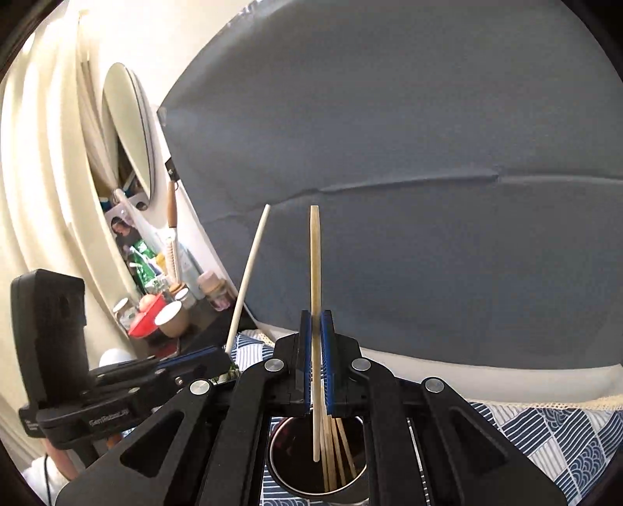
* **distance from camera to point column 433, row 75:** 148 mm.
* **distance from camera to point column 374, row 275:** 325 mm.
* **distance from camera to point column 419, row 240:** 256 mm.
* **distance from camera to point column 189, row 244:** 670 mm.
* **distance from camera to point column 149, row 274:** 890 mm.
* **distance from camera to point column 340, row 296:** 391 mm.
